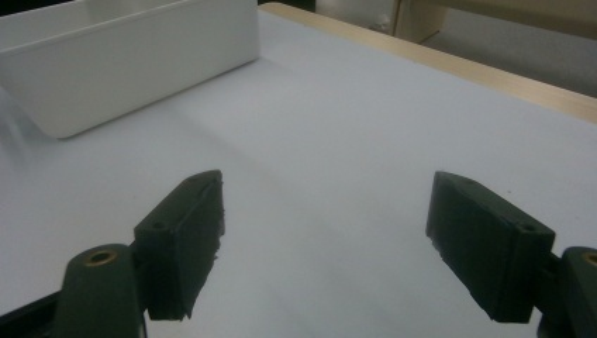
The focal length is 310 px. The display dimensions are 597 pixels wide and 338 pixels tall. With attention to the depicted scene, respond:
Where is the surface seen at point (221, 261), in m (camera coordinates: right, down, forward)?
(-0.052, 0.063, 0.209)

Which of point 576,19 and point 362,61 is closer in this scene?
point 362,61

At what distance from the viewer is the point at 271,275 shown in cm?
20.1

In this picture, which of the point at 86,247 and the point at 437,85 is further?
the point at 437,85

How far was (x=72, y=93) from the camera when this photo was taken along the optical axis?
28.7 centimetres

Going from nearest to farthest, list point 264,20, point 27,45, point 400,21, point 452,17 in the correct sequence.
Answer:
point 27,45
point 264,20
point 400,21
point 452,17

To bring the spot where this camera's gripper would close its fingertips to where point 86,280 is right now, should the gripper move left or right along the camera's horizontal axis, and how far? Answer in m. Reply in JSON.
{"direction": "left", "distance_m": 0.047}

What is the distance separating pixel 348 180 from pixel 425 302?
0.349 feet

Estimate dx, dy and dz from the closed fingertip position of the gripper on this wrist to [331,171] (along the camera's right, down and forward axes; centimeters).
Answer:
(2.0, -0.5, 15.2)

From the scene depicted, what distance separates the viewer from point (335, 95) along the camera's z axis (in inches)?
13.70

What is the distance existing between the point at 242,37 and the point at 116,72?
0.492 feet

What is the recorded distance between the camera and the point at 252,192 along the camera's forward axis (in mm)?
251

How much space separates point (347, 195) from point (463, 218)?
0.164 metres

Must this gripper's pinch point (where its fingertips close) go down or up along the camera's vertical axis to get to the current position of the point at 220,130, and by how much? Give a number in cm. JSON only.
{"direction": "up", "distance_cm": 4.6}

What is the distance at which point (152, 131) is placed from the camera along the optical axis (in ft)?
1.029

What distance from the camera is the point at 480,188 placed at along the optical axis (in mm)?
84

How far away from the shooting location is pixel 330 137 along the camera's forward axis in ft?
0.969

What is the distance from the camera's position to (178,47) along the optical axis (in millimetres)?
329

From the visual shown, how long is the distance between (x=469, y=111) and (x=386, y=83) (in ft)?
0.313

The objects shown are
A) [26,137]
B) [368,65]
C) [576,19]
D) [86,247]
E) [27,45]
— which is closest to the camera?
[86,247]

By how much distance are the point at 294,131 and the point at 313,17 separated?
369 millimetres

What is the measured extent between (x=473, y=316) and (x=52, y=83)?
1.223 ft

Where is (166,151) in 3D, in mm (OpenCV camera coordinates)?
(-125, -17, 291)

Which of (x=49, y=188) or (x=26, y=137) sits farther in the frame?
(x=26, y=137)

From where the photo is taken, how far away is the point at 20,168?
281 millimetres

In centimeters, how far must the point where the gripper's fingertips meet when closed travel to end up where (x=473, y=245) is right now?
5.2

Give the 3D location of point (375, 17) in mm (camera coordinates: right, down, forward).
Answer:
(494, -965, 1940)
